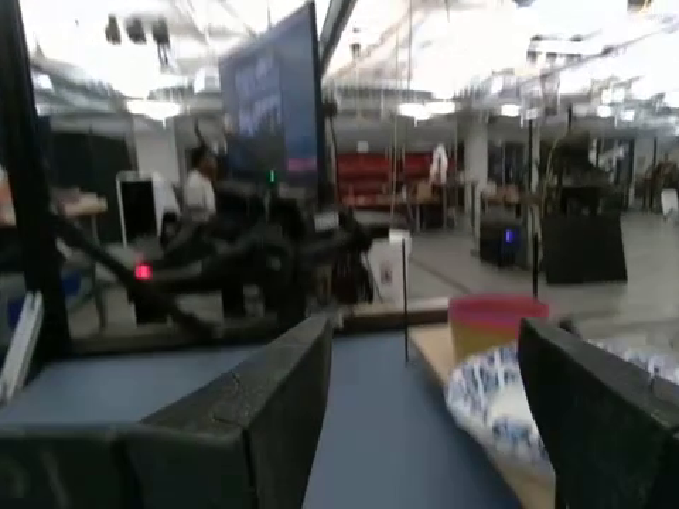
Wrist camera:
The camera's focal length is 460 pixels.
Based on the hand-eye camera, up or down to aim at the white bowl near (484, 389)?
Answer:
down
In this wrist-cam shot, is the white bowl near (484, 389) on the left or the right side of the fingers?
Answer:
right
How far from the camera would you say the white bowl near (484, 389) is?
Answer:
41.3cm
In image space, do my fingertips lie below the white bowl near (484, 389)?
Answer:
no
